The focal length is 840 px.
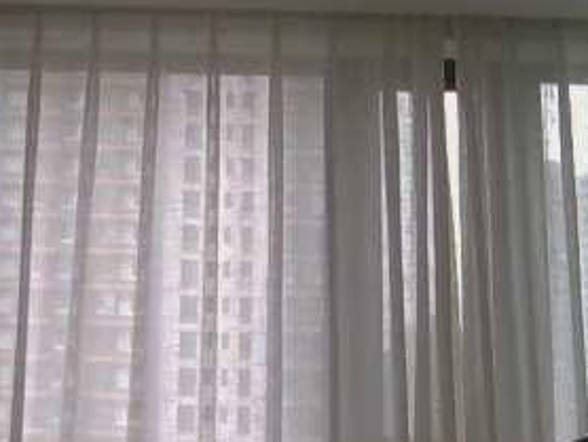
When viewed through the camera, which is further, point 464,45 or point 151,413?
point 464,45

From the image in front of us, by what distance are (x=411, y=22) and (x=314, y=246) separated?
81.7 cm

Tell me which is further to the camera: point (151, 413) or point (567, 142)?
point (567, 142)

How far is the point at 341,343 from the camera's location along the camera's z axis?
8.389ft

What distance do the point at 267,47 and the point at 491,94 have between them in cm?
73.7

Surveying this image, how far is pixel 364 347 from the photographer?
2.565 m

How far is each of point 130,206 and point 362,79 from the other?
0.850 m

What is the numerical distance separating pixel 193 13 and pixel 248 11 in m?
0.196

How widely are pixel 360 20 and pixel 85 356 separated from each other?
1.391m

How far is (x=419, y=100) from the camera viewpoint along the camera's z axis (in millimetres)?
2779

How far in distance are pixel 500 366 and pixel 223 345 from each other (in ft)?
2.773

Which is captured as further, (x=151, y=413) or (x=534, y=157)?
(x=534, y=157)

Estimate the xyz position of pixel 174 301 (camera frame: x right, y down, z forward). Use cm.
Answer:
(-36.3, 24.4, 250.6)

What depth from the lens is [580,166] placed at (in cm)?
282.6

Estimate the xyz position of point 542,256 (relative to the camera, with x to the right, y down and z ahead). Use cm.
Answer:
(76.2, 11.7, 273.8)

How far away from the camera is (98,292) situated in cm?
247.7

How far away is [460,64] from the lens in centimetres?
284.6

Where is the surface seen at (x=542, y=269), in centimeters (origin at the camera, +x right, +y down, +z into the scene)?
(76.0, 15.6, 272.7)

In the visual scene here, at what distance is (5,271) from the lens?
245.3 centimetres

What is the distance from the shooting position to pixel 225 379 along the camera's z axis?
2.477 meters

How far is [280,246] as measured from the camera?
8.520 feet
